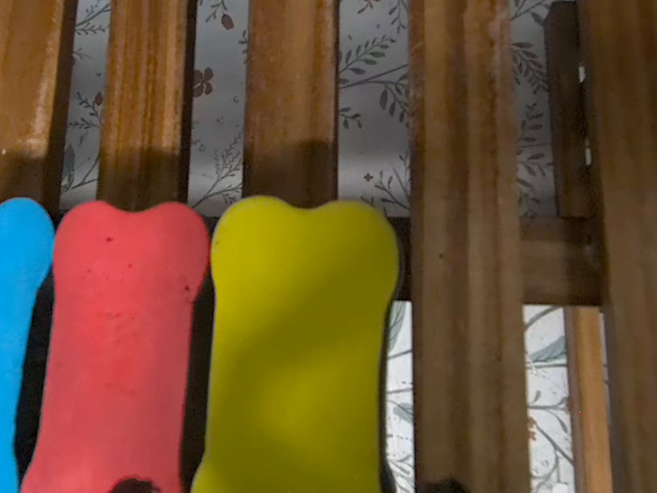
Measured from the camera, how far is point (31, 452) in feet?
0.40

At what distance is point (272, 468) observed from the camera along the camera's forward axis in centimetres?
11.2

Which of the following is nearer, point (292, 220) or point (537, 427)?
point (292, 220)

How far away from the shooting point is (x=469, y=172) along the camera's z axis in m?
0.13

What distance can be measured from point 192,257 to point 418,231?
52mm

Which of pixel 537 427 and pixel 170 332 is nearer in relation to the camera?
pixel 170 332

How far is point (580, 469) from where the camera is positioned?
0.25 m

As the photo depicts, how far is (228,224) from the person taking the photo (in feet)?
0.39

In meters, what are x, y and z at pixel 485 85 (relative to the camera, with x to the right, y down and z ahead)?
(0.037, -0.036, 0.131)

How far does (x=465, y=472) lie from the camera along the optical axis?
12.4 cm

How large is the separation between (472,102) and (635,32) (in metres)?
0.04

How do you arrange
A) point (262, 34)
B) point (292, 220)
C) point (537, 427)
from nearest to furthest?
1. point (292, 220)
2. point (262, 34)
3. point (537, 427)

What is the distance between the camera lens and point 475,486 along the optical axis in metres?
0.12

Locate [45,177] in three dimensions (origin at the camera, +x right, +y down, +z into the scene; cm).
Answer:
(-7.9, -1.8, 14.6)

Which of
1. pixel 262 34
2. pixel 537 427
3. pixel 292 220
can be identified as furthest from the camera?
pixel 537 427

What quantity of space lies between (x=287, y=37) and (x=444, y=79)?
42 millimetres

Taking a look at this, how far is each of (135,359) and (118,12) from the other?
0.09 m

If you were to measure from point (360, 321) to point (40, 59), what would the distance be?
11.7 cm

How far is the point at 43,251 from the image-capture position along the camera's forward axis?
126 mm

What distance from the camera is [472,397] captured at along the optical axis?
0.12m

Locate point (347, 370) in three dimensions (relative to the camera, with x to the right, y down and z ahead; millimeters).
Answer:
(3, 23, 112)

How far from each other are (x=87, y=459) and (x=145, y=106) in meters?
0.08

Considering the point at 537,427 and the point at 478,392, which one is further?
the point at 537,427
